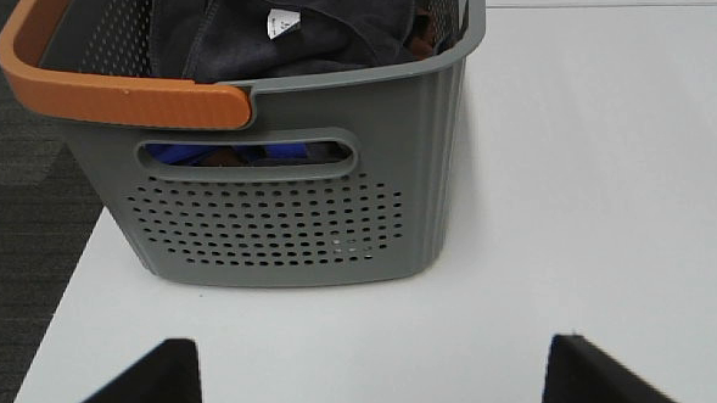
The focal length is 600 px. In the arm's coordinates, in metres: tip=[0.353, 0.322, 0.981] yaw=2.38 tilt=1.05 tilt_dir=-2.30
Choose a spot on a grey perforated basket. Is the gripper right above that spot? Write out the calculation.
Grey perforated basket: pixel (290, 217)
Where the gripper would land: below the picture
Offset right in the picture ≈ -0.054 m
Offset up in the picture ≈ 0.186 m
Picture right, in the arm's axes = (cos(yaw), sin(yaw)) = (cos(2.38), sin(2.38)) = (-0.724, 0.690)
Picture up, in the arm's axes = (-sin(yaw), cos(yaw)) = (-0.690, -0.724)
Move = offset right × picture right + offset up × picture up = -0.054 × (-0.724, 0.690) + 0.186 × (-0.690, -0.724) = (-0.089, -0.172) m
Target = tip + move = (0.353, 0.322) + (-0.089, -0.172) = (0.264, 0.150) m
Distance to move = √((-0.089)² + (-0.172)²) = 0.194 m
Lined up (within 0.02 m)? 0.194 ≥ 0.02, so no
